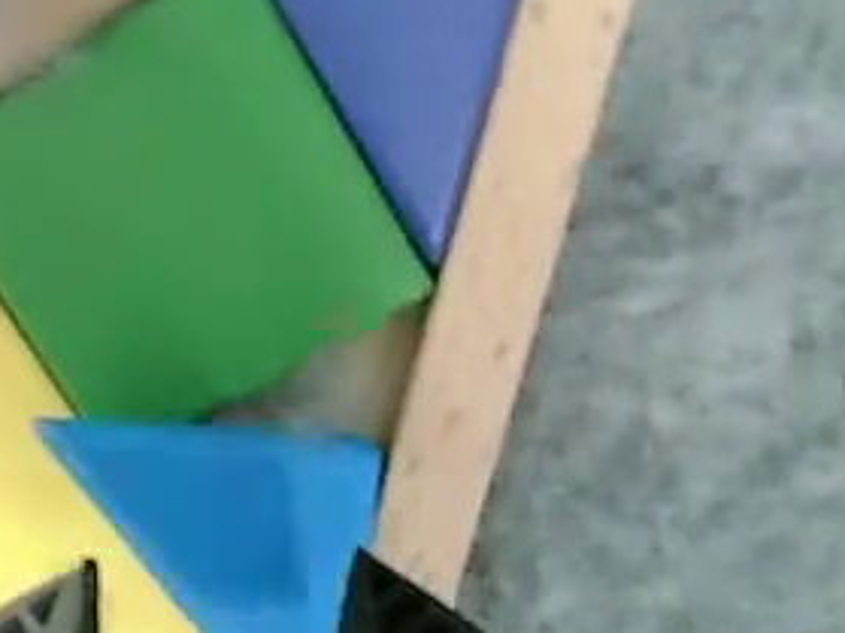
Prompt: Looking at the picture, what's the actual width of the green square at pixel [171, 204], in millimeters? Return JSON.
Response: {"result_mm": 36}

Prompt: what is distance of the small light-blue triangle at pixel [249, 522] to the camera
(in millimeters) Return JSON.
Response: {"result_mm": 136}

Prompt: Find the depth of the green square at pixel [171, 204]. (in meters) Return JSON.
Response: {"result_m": 0.128}

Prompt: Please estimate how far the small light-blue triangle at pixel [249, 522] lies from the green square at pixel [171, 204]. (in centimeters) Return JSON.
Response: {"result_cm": 3.2}

